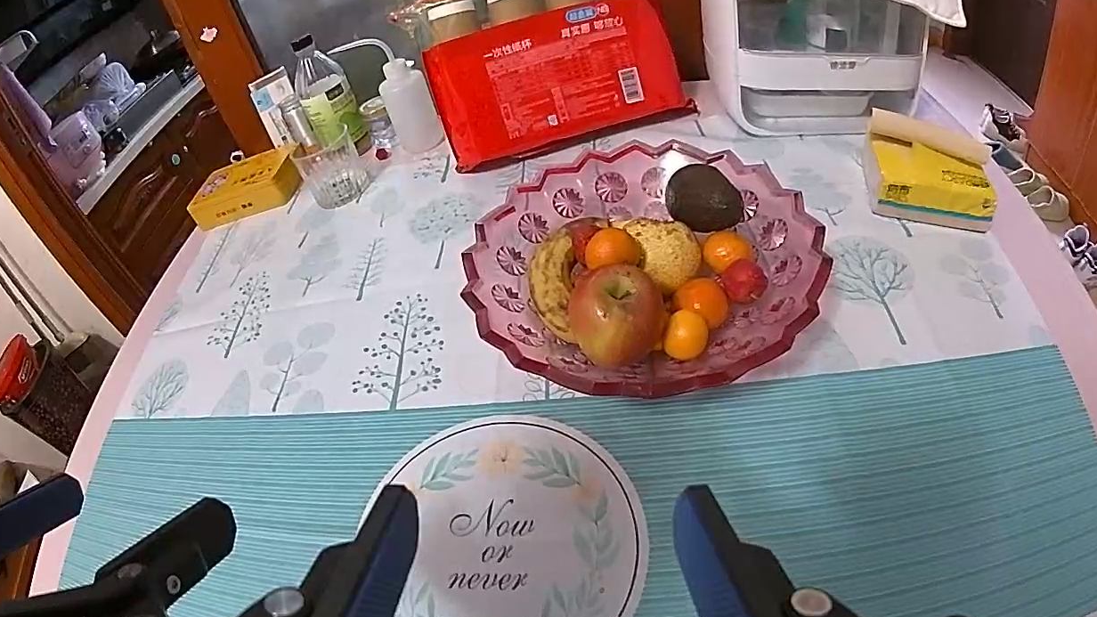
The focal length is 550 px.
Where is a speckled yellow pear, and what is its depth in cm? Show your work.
Location: (669, 253)
Opposite edges: (645, 218), (688, 281)
Span in the image = √((688 − 645)² + (281 − 218)²) = 76 px
Actual span ≈ 5.8 cm
Distance from the camera = focal length × actual span ÷ span in the image = 550 × 5.8 ÷ 76 = 42.0 cm
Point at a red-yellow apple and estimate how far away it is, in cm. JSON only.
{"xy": [617, 312], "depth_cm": 33.8}
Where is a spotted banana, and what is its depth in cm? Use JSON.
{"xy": [548, 280], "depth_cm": 41.1}
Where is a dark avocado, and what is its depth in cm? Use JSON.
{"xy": [704, 197], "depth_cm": 39.7}
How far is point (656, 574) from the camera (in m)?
0.312
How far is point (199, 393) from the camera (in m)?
0.493
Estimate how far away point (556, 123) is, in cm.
57.9
